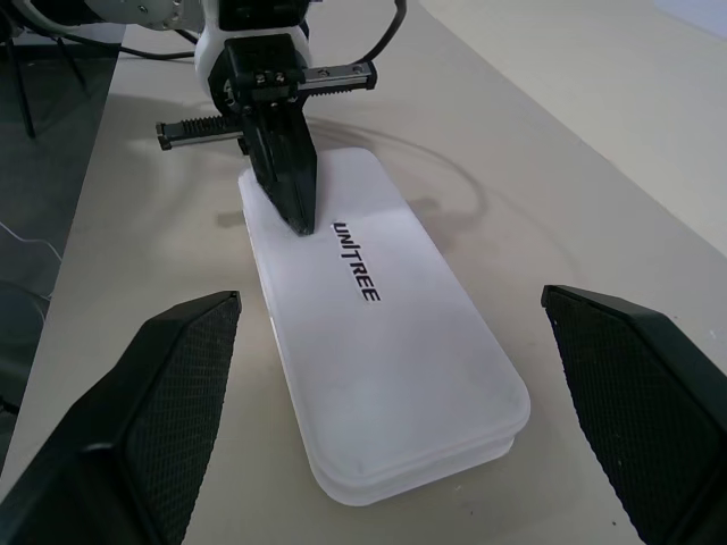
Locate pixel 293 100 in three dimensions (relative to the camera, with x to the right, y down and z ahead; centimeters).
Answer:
(-3.5, -9.6, 25.3)

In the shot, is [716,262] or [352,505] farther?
[716,262]

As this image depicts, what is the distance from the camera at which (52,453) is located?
0.177ft

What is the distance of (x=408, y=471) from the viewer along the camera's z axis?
16.2 centimetres

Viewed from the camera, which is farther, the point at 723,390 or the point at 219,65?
the point at 219,65

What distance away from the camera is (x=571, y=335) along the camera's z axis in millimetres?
90

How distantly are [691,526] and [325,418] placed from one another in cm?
12.7

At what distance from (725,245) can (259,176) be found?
30.4 centimetres

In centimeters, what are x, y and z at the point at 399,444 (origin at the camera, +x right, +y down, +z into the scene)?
(1.6, 6.5, 16.7)

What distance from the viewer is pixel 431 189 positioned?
32.9cm

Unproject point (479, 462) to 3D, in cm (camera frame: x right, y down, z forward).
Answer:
(4.9, 7.7, 17.9)

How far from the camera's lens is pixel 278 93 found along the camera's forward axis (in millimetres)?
239

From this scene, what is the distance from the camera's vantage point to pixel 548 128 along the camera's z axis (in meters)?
0.40

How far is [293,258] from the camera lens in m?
0.23

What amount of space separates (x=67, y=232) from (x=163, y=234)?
2.48 inches

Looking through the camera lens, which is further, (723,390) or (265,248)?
(265,248)

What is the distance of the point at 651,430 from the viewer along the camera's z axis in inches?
2.60

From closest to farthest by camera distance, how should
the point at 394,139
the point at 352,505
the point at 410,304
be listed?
the point at 352,505 < the point at 410,304 < the point at 394,139

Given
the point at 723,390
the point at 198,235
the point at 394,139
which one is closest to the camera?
the point at 723,390

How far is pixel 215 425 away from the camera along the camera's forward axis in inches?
3.27

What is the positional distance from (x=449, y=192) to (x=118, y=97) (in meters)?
0.31

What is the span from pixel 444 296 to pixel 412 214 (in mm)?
64

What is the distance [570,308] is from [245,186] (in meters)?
0.22
